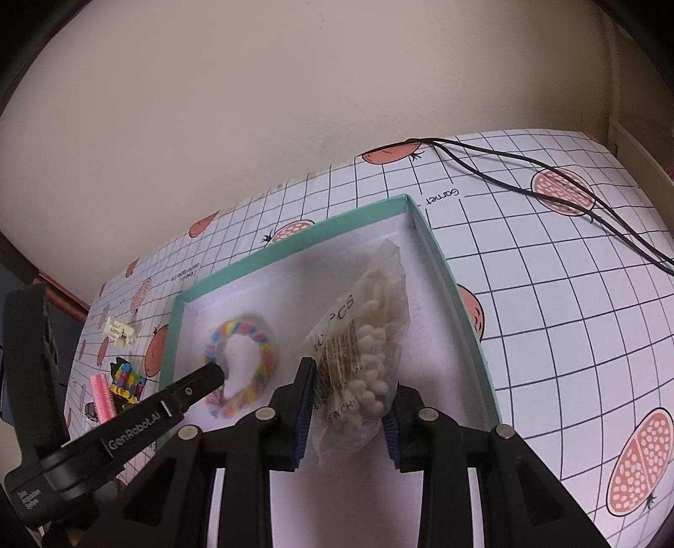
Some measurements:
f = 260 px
camera-nearest of the spot at pixel (243,438) and the spot at pixel (282,497): The spot at pixel (243,438).
the spot at pixel (354,317) vs the spot at pixel (284,446) closest: The spot at pixel (284,446).
distance from camera to the swab bag seen at (367,350): 0.100 metres.
lens-to-spot at pixel (427,427) distance: 0.071 metres.
the spot at pixel (417,92) range from camera: 0.232 metres.
